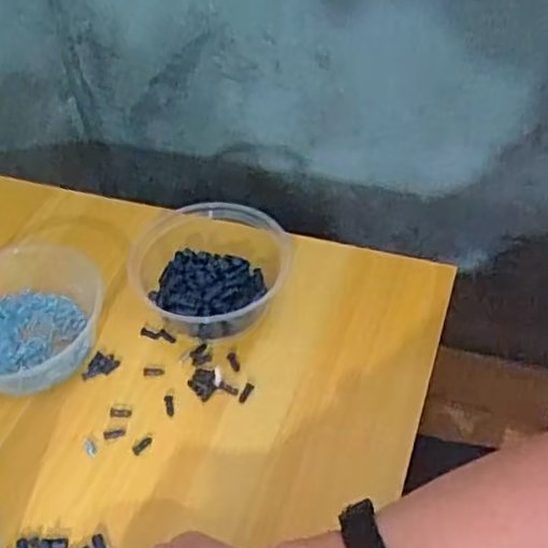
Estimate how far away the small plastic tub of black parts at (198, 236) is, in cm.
60.5
